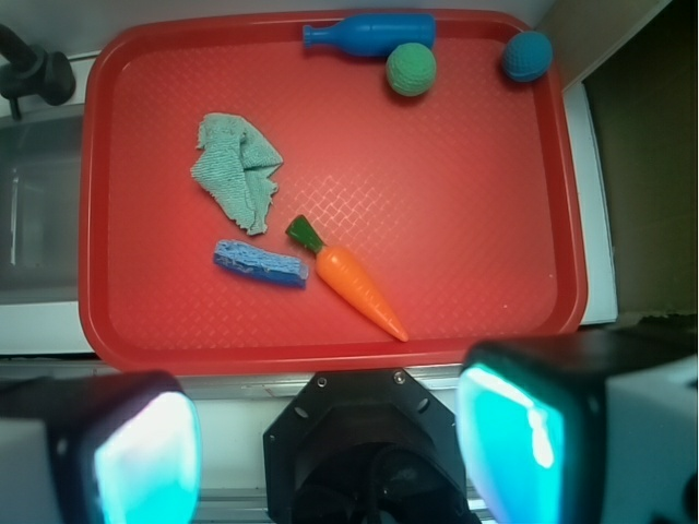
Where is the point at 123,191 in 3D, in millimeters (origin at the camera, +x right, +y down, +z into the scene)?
(-173, -63, 292)

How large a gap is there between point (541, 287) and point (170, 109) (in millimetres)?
343

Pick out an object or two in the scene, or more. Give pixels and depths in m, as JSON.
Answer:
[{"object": "tray", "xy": [470, 217], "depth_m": 0.292}, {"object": "sponge", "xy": [259, 264], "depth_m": 0.271}, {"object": "cloth", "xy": [235, 168], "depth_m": 0.278}]

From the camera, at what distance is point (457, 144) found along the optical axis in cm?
29.8

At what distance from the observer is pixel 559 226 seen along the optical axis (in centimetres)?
28.5

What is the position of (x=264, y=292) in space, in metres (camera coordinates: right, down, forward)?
(-0.053, 0.020, 0.285)

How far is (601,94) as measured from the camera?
0.931ft

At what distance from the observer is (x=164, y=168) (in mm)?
294

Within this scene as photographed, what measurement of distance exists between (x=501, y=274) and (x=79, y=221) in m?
0.341

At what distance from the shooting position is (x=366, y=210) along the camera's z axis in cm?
29.2

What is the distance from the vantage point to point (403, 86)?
28.4 cm

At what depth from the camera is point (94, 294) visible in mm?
274

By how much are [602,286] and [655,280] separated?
0.132 ft

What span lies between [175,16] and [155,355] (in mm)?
280

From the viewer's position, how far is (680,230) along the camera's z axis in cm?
23.4
